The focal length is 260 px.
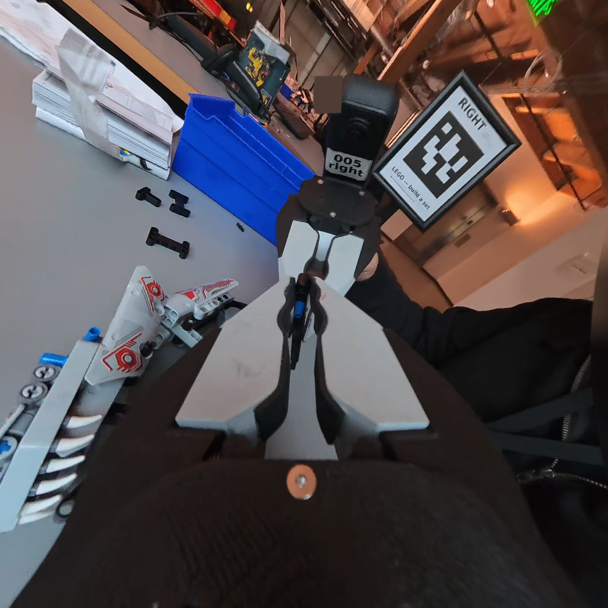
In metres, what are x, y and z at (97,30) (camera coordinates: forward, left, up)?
(0.451, 0.365, 0.483)

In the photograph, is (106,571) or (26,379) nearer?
(106,571)

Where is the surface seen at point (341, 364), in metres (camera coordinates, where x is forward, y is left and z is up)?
(0.080, -0.012, -0.019)

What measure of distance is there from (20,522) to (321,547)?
124mm

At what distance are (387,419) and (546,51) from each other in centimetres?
481.4

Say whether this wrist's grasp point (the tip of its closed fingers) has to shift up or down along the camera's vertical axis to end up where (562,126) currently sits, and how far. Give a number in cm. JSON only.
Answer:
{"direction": "up", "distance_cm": 263.0}

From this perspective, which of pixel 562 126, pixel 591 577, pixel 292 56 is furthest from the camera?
pixel 562 126

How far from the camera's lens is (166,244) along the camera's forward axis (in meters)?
0.267

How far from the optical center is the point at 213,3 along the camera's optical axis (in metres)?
3.462

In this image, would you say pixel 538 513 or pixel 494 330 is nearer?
pixel 538 513

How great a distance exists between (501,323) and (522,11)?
463.9 cm

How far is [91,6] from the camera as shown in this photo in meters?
0.420

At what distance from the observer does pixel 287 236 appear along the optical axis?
0.213 m

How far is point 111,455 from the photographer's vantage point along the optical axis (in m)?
0.058

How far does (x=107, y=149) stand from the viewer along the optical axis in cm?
28.5

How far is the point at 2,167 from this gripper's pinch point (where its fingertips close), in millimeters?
267

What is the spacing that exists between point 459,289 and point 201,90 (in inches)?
209.72

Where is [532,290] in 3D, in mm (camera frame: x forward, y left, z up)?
(2362, -2118, 122)

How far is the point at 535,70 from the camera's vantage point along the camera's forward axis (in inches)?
128.10

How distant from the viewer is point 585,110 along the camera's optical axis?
3067 mm

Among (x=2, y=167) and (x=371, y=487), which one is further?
(x=2, y=167)

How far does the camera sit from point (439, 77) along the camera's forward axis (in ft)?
15.072

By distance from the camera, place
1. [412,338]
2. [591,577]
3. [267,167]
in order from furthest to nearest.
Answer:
[412,338] > [267,167] > [591,577]

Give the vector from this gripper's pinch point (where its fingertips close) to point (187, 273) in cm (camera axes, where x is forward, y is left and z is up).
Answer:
(11.4, 12.1, 1.7)

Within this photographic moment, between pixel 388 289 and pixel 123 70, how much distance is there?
55.6cm

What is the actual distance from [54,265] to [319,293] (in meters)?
0.201

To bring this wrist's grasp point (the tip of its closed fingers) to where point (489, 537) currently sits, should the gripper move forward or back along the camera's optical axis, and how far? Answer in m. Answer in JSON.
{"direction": "back", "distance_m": 0.109}
